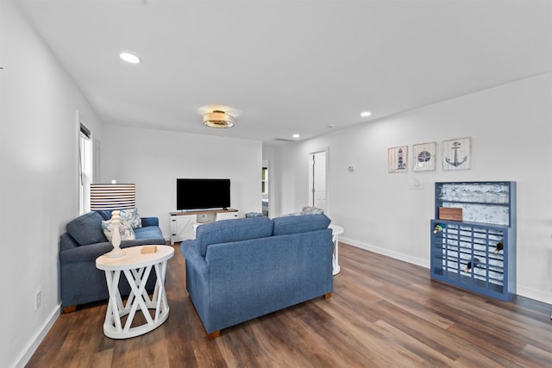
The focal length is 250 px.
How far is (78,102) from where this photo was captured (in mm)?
2930

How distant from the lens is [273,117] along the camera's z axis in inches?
166

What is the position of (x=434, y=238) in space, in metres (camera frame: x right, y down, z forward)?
(2.13, 0.73, 3.31)

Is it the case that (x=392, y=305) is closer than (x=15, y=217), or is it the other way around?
(x=15, y=217)

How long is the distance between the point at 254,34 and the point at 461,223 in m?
3.15

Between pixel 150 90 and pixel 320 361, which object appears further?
pixel 150 90

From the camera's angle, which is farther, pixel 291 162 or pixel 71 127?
pixel 291 162

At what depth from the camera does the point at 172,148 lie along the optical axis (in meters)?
5.31

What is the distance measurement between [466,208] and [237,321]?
3.15 metres

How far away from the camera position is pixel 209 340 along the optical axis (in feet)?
6.41

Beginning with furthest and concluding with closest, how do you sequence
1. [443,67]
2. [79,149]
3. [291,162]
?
1. [291,162]
2. [79,149]
3. [443,67]

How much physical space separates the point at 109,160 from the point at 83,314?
329 centimetres

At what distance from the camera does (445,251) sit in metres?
3.26

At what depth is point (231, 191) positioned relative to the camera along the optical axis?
6.04m

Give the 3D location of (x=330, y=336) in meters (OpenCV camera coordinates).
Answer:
(0.45, 1.25, 2.01)

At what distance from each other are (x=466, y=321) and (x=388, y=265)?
1522 millimetres

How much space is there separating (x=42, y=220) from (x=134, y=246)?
31.7 inches

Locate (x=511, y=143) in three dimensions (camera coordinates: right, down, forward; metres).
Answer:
(2.70, -0.46, 2.81)

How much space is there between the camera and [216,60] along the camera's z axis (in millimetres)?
2283

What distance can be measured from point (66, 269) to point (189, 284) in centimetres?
113

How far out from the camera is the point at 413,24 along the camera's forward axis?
1.76 m

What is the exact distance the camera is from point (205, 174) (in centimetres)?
569

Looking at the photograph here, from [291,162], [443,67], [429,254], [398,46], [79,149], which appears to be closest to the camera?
[398,46]
